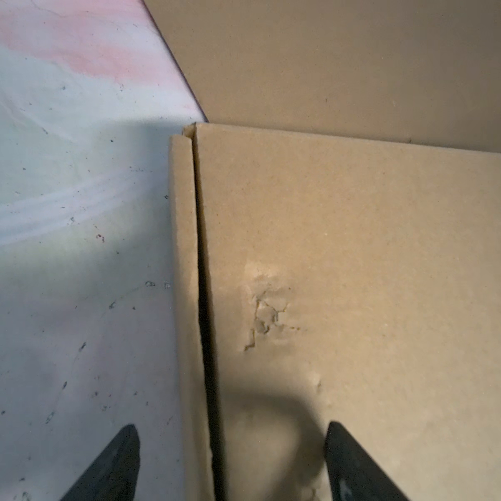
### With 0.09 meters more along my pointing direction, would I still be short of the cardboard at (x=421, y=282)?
no

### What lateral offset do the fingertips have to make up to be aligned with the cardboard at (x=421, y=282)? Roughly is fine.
right: 0.09 meters

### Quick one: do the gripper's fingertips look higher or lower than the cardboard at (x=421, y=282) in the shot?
lower

